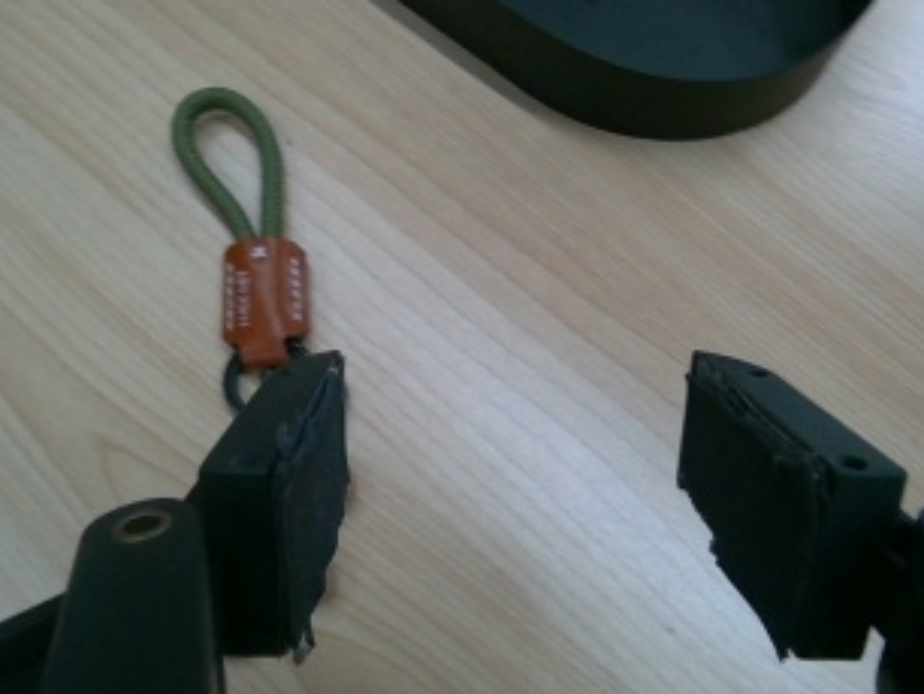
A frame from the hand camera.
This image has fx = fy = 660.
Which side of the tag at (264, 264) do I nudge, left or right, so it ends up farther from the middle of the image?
Right.
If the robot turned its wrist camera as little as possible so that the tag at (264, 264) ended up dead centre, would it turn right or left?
Left.
